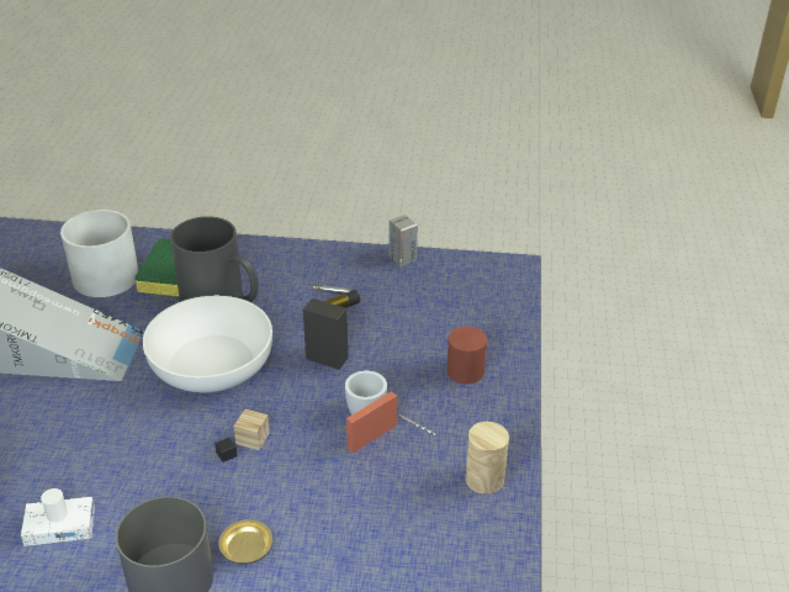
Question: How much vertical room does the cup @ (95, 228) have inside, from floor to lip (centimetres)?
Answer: 7.3

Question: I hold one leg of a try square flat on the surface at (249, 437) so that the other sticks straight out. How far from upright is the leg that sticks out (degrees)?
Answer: 89

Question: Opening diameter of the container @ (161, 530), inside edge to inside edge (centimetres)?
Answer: 7.8

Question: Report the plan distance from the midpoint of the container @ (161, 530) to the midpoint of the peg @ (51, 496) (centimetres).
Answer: 13.9

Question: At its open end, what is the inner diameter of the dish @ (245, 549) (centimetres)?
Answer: 4.5

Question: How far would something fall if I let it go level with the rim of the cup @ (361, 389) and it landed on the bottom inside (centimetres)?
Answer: 4.0

